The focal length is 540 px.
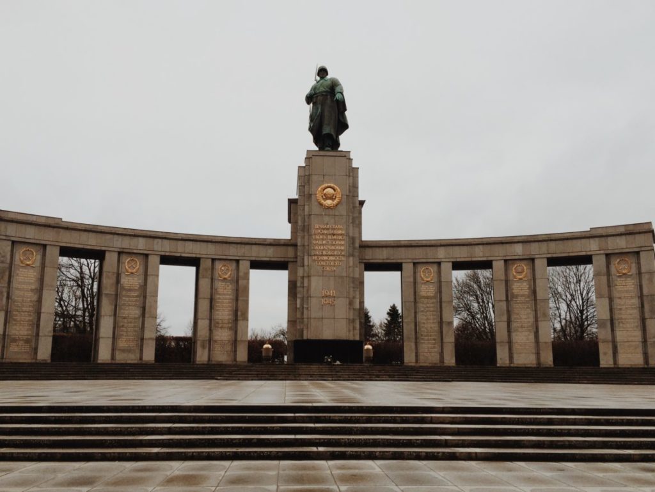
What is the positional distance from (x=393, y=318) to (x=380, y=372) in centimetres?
4800

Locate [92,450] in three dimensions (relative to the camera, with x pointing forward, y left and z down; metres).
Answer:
(8.09, 3.52, 3.05)

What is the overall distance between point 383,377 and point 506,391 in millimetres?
7351

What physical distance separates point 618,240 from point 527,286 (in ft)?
17.2

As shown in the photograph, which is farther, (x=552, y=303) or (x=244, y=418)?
(x=552, y=303)

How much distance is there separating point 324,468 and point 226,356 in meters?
24.5

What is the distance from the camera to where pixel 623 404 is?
1153cm

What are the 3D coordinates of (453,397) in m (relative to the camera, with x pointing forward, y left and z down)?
(12.77, -2.97, 3.58)

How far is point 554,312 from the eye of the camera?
176 ft

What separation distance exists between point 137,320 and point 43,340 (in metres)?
4.61

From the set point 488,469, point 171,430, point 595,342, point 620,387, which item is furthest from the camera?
point 595,342

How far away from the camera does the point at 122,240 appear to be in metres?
30.1

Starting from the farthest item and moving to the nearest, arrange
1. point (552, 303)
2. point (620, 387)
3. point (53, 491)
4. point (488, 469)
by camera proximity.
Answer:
point (552, 303) > point (620, 387) > point (488, 469) > point (53, 491)

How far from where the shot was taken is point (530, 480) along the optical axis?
6.70 metres

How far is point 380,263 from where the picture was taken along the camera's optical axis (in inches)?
1303

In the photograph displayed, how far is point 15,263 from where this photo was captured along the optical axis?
27.5m

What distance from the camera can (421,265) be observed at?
32438 millimetres

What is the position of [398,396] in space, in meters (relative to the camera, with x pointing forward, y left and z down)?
(12.78, -1.67, 3.57)

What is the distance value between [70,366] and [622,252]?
92.1ft

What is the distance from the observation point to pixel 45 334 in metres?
27.5

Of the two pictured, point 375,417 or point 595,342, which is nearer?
point 375,417

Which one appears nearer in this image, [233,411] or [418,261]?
[233,411]

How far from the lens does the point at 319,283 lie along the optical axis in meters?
30.9
